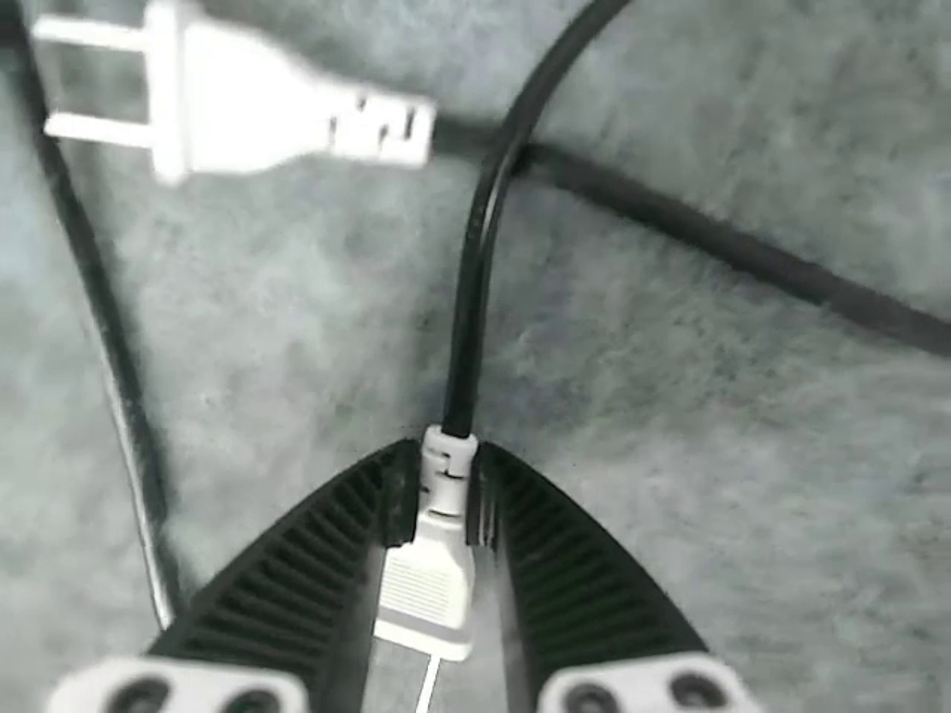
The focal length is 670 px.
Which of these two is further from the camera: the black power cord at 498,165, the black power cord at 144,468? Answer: black power cord at 144,468
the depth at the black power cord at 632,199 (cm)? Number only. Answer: 10.6
